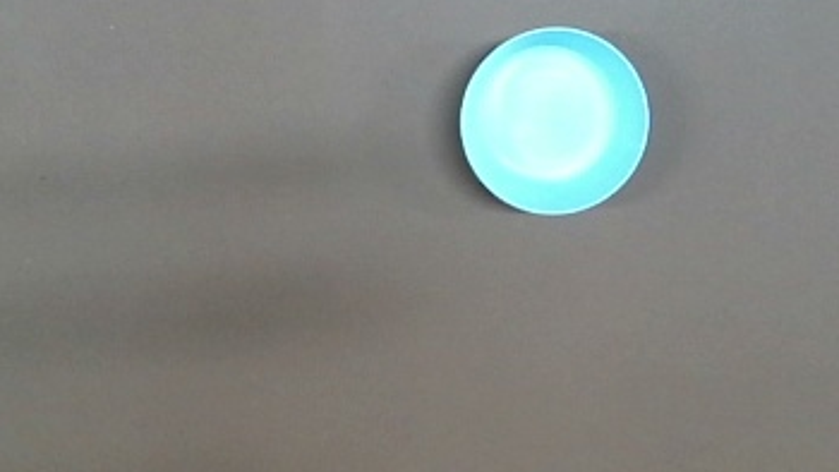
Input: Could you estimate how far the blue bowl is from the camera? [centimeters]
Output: 62.9 centimetres
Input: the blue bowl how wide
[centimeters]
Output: 12.2 centimetres
